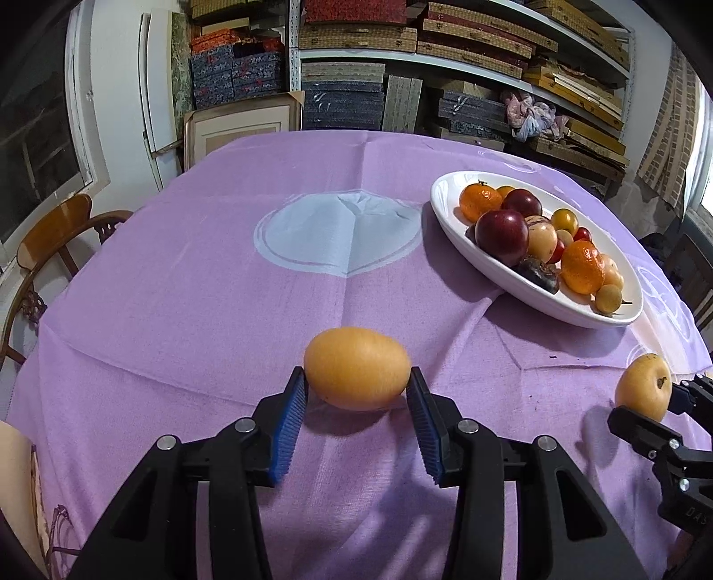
**Question:** Could you estimate how far the spot at pixel [325, 492] is from the camera? Give it in millimeters.
**Answer:** 104 millimeters

**Question:** Distance of the spot at pixel [341, 229] relative to the spot at pixel [197, 272]? Give it in millimeters.
**Answer:** 138 millimeters

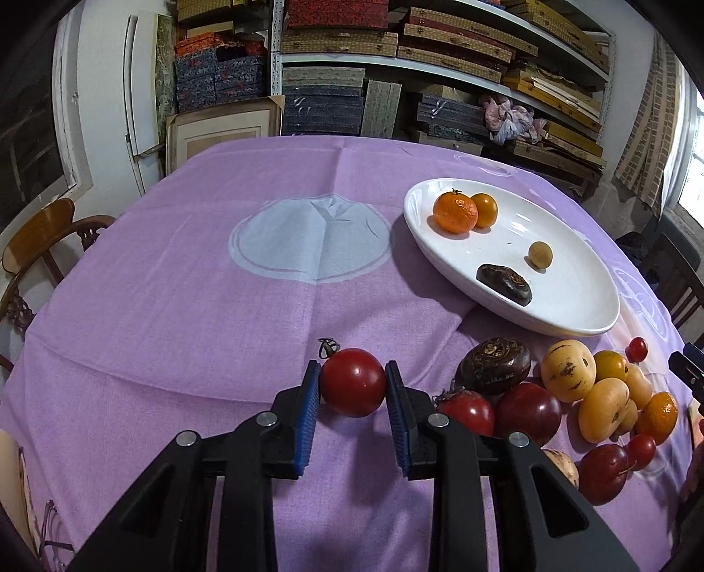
**Question:** Could you estimate how far the spot at pixel [357, 404] is from the camera? Give it in millimeters.
**Answer:** 103 millimeters

**Question:** Distance of the spot at pixel [309, 513] relative to the spot at pixel [547, 298]? Give it in millimeters.
**Answer:** 249 millimeters

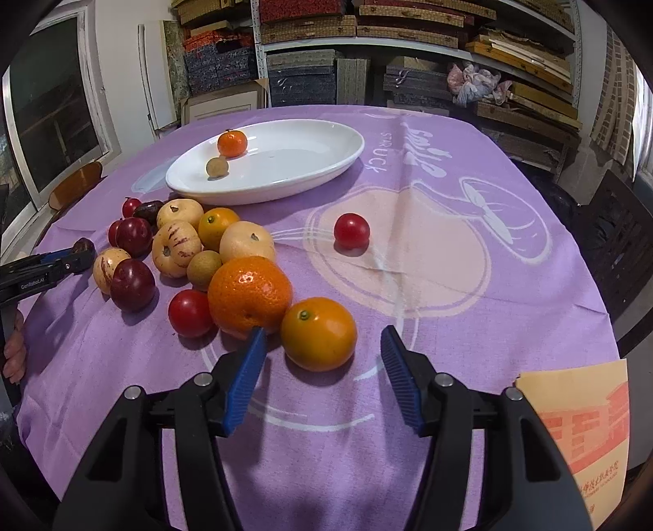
**Question:** Could you estimate how far the spot at pixel [221, 412] is from the camera? Give it in millimeters.
**Answer:** 60 millimeters

**Question:** Distance of the spot at pixel [287, 157] relative to the spot at pixel [349, 266]? Give it in millimeters.
**Answer:** 211 millimeters

